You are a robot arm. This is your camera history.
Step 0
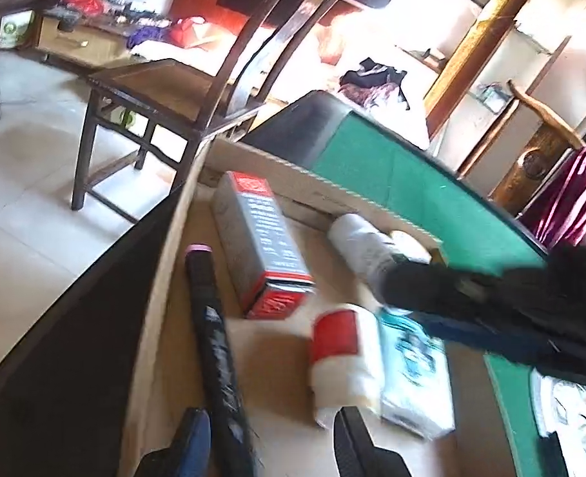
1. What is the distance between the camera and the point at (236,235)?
21.9 cm
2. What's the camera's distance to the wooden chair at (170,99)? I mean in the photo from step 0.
100.9 cm
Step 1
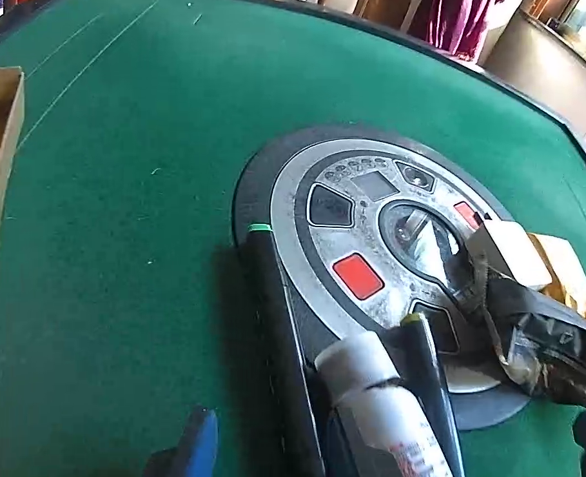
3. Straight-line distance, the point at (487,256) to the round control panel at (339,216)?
9.6 cm
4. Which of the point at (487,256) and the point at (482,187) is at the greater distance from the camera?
the point at (482,187)
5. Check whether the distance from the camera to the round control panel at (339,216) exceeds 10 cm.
yes
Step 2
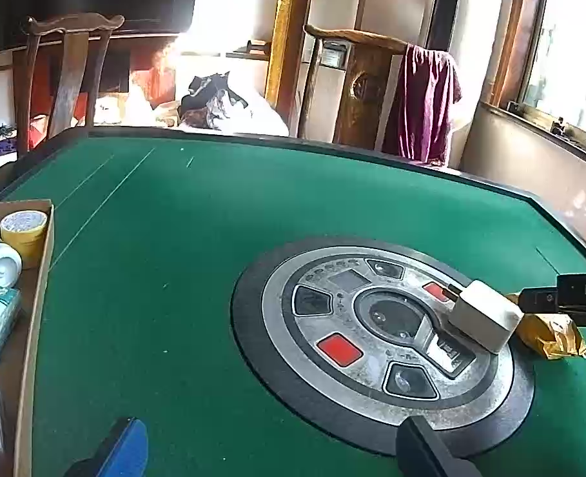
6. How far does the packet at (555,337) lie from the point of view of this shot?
25.0 cm
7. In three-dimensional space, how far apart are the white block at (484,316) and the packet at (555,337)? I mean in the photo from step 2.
6.7 cm
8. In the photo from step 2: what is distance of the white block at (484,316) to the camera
25.9 cm
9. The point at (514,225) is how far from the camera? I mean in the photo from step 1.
24.3 cm
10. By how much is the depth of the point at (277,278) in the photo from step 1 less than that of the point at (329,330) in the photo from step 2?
7.5 cm
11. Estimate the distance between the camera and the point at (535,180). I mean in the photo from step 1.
36.8 cm
